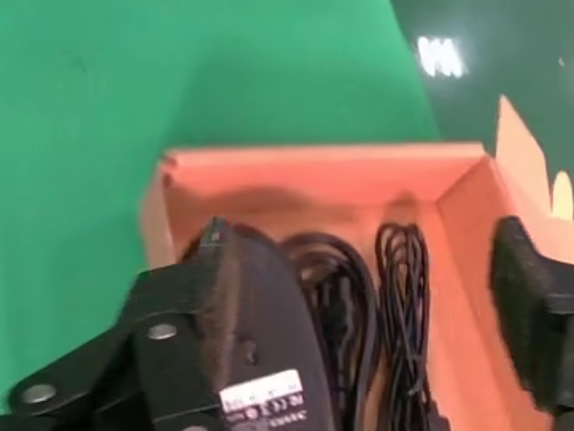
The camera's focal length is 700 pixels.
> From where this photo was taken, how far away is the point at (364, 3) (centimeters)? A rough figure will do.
About 53 centimeters.
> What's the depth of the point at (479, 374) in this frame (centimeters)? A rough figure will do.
About 40 centimeters.
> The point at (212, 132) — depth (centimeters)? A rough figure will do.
About 40 centimeters.
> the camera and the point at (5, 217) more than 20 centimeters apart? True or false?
True.
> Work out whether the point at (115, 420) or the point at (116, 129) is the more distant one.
The point at (116, 129).
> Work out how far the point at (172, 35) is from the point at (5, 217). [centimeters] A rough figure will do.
About 16 centimeters.
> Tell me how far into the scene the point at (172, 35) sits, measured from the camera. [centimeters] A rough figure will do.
About 42 centimeters.
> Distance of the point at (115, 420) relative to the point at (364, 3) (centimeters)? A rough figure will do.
About 47 centimeters.
